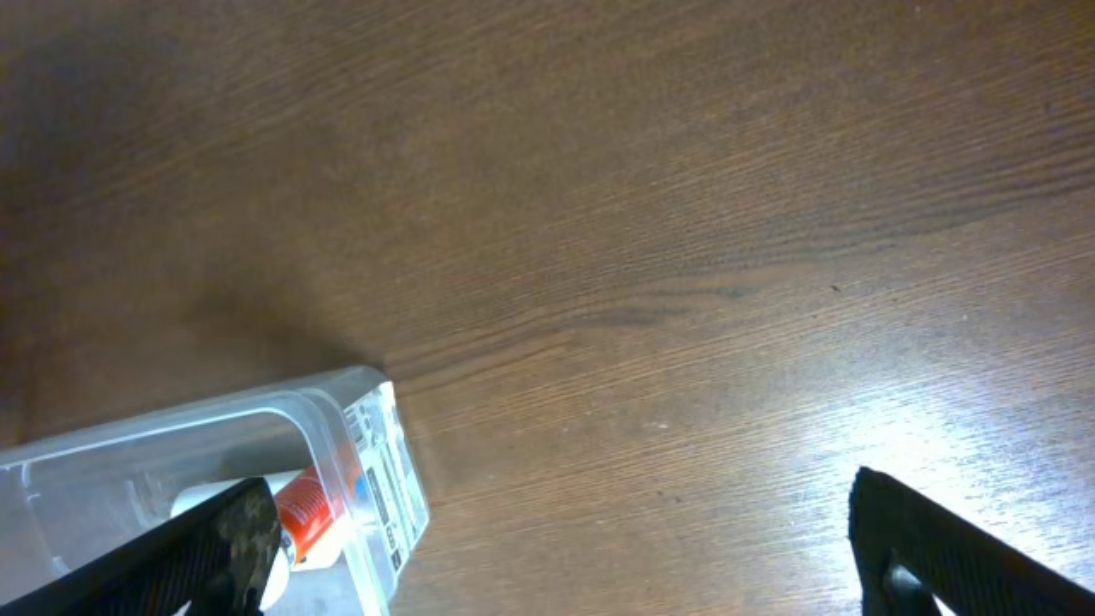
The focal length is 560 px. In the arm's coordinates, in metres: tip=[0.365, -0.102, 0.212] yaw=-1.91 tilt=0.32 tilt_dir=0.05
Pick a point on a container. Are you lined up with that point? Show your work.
Container: at (93, 481)
Going straight down, the gripper lands at: (595, 317)
Error right in the image ≈ -0.344 m
Error up in the image ≈ -0.122 m
Image right, in the arm's axes = (cos(yaw), sin(yaw)) = (cos(-1.91), sin(-1.91)) = (-0.333, -0.943)
Image up, in the arm's axes = (-sin(yaw), cos(yaw)) = (0.943, -0.333)
Move = error right · image right + error up · image up = -0.344 · (-0.333, -0.943) + (-0.122) · (0.943, -0.333) = (0.000, 0.365) m
New position = tip + move = (0.365, -0.102) + (0.000, 0.365) = (0.365, 0.263) m
Distance to move = √(0.000² + 0.365²) = 0.365 m
Lined up (within 0.02 m)? 0.365 ≥ 0.02, so no
